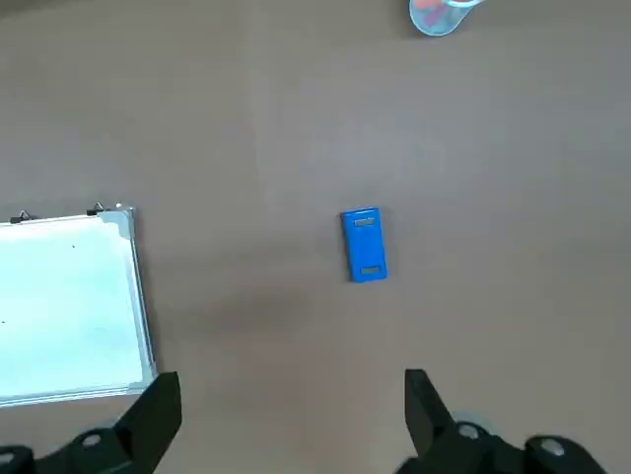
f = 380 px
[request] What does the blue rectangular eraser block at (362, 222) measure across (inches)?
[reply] roughly 2.1 in
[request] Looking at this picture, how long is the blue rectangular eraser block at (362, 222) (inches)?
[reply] roughly 4.3 in
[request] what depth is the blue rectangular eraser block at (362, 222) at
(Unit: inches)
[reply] roughly 22.2 in
